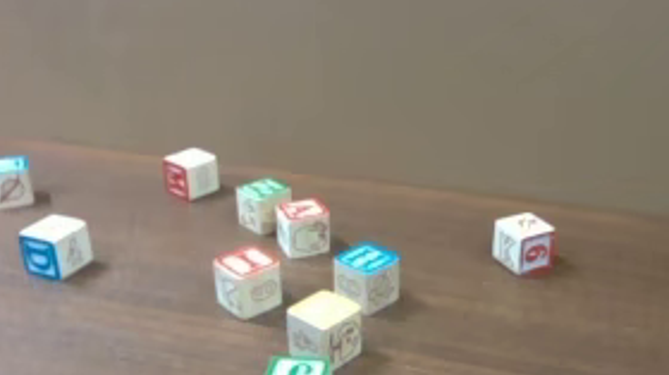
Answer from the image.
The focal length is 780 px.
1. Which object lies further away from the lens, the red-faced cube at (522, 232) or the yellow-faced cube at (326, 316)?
red-faced cube
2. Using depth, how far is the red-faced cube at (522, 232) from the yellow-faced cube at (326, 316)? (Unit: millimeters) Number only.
160
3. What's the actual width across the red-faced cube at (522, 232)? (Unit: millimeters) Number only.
40
